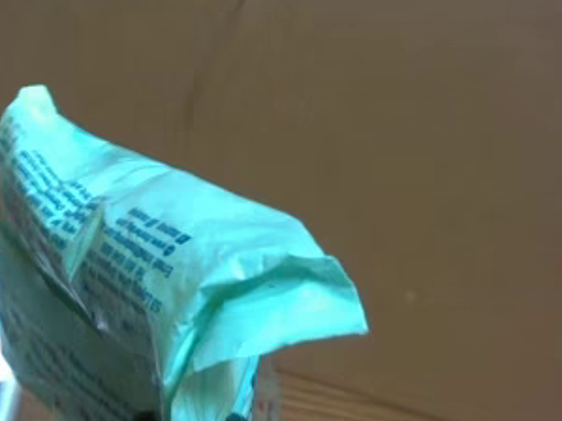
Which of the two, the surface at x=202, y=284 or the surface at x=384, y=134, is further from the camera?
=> surface at x=384, y=134
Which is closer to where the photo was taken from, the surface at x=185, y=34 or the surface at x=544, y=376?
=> surface at x=185, y=34
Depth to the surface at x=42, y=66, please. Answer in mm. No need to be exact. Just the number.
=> 305
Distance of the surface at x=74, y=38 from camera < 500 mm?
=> yes
